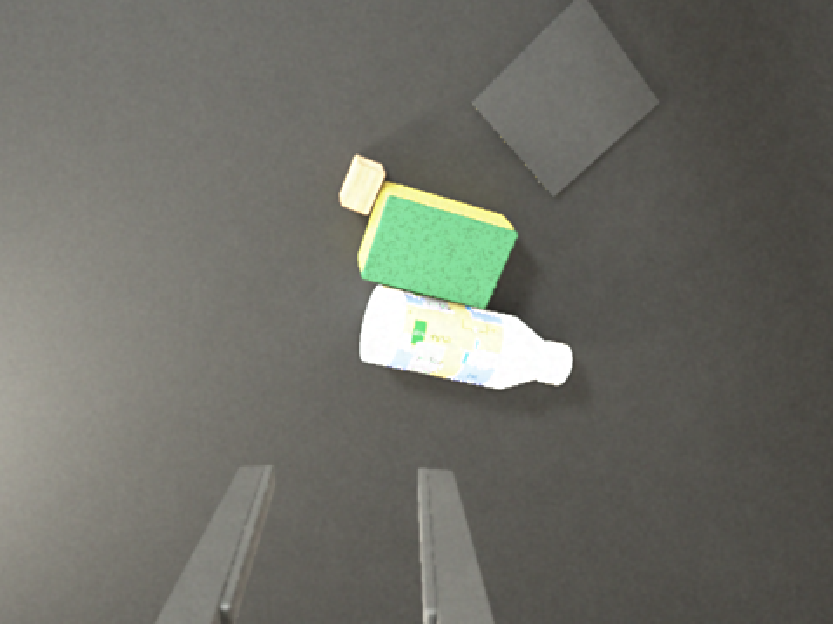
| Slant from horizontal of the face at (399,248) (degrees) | 0 deg |
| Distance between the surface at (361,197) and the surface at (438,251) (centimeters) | 6 centimeters |
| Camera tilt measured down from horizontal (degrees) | 61 deg |
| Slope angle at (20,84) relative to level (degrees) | 0 deg |
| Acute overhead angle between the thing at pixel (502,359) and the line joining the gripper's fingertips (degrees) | 17 deg |
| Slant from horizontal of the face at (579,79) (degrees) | 0 deg |
